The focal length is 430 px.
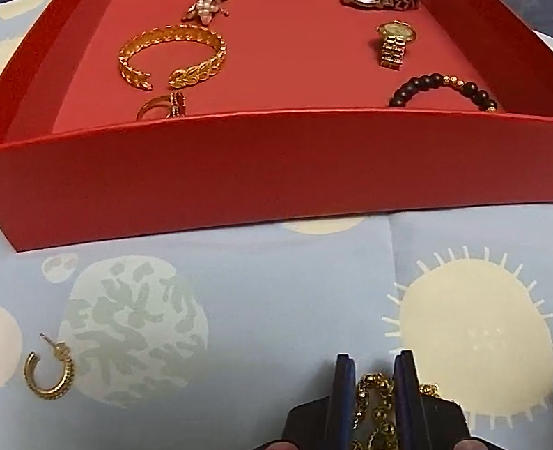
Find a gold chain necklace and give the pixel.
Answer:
[373,408]

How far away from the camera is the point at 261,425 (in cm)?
11.4

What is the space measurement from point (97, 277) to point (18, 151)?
0.051 meters

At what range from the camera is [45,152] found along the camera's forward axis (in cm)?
11.2

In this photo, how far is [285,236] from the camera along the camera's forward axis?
6.05 inches

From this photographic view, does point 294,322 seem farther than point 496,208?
No

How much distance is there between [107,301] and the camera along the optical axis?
0.134m

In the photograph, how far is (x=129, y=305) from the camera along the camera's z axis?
134 mm

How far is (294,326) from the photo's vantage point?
13.3 cm

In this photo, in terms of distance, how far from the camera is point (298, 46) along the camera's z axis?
234 millimetres

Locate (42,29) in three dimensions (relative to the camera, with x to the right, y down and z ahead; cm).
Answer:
(-11.2, -8.9, 16.2)

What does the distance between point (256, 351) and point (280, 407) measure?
0.019m

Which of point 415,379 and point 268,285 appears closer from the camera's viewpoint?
point 415,379

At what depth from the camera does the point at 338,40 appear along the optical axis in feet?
0.792

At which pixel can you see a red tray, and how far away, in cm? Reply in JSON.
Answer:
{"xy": [276, 164], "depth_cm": 13.2}

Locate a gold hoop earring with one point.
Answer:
(49, 373)

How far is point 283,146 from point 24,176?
82 millimetres

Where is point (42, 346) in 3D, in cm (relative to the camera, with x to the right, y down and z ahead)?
(-7.9, 3.6, 12.3)

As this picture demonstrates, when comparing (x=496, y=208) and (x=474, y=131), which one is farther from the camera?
(x=496, y=208)

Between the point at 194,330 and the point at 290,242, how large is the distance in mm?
46
